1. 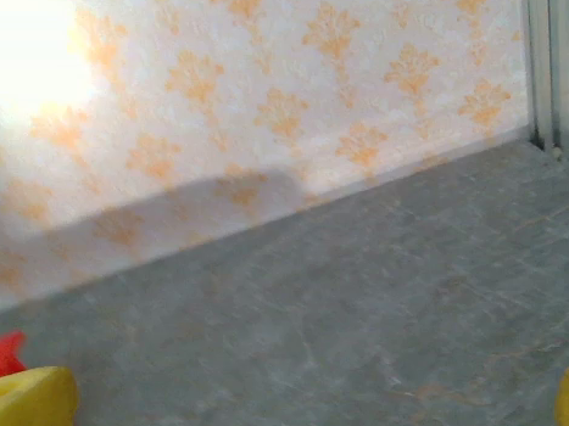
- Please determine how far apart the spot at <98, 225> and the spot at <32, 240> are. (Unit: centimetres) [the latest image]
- 7.4 centimeters
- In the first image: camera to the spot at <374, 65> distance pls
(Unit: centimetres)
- 48.2 centimeters
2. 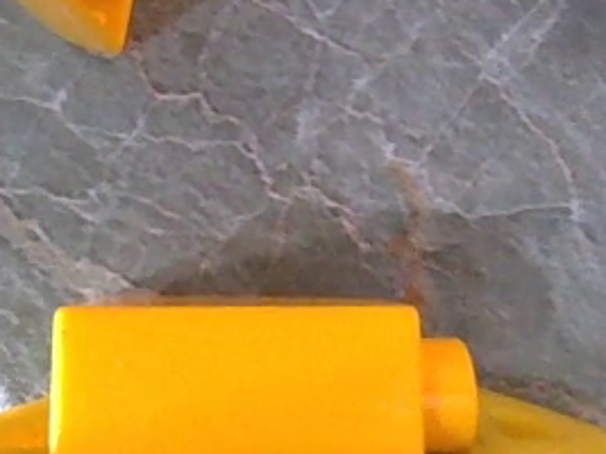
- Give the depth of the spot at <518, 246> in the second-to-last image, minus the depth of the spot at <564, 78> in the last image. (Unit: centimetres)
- 26.0 centimeters
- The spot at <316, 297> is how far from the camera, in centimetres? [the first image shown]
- 39.0 centimeters
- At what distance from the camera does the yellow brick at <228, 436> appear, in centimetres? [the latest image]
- 7.3 centimeters
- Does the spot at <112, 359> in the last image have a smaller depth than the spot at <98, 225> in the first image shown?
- yes
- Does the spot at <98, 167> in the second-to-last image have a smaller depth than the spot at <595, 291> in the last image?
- no
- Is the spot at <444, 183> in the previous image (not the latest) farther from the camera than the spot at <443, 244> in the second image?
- yes
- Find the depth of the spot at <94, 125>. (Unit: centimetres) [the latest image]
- 10.3 centimeters
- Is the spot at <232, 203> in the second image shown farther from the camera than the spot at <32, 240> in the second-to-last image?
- no
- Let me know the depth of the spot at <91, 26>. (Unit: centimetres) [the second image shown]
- 9.2 centimeters
